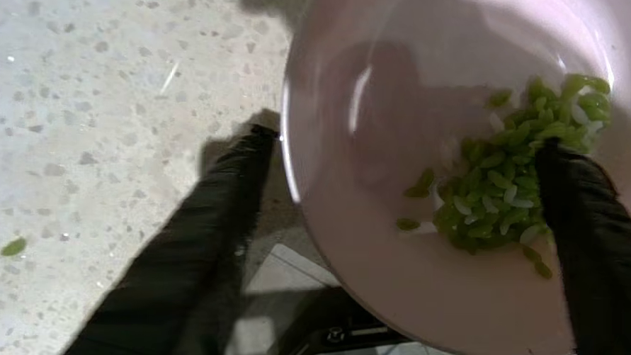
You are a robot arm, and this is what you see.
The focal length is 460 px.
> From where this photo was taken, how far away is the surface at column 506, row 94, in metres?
0.164 m
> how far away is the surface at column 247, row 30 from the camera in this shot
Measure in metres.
0.161 m
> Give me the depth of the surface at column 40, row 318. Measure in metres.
0.177 m
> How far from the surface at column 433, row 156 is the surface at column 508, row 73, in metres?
0.040 m
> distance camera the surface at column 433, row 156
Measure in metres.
0.168 m
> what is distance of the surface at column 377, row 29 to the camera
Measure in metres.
0.159 m
